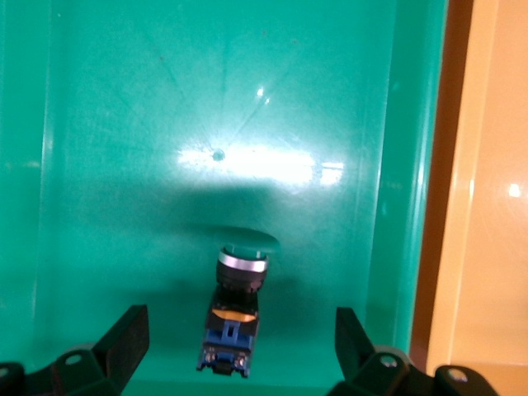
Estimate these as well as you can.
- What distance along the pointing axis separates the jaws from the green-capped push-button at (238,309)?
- 1.2 cm.
